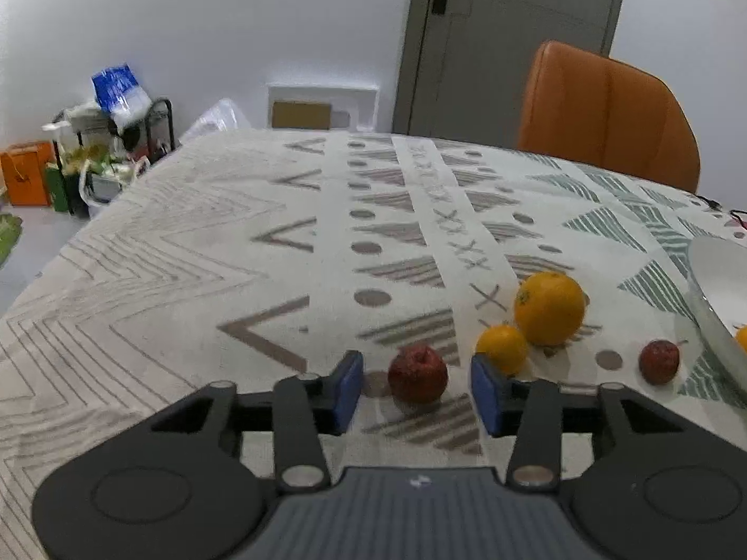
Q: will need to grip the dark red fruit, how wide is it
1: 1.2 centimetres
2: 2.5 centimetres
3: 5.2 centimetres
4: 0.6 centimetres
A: 2
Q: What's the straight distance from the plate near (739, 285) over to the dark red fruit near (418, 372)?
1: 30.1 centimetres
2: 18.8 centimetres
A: 1
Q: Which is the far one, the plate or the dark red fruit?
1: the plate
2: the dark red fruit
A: 1
